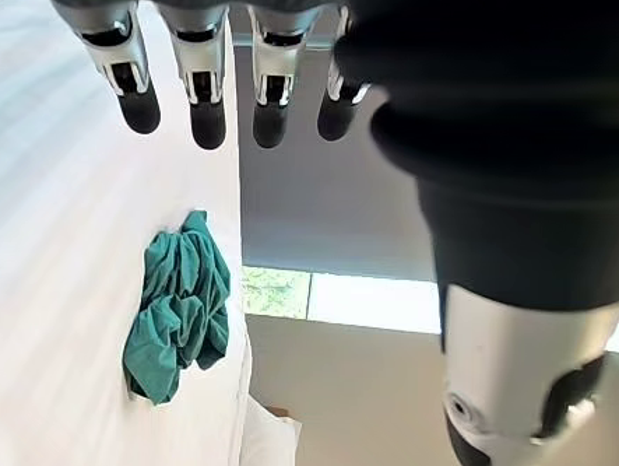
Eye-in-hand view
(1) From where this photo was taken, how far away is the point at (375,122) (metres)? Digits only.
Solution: 0.07
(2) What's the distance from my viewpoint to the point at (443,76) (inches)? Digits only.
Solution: 2
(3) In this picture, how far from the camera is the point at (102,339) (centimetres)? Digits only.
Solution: 46
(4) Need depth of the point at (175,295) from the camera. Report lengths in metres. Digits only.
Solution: 0.57
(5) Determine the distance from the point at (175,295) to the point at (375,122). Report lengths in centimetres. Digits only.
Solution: 54
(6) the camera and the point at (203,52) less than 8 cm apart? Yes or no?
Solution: No.
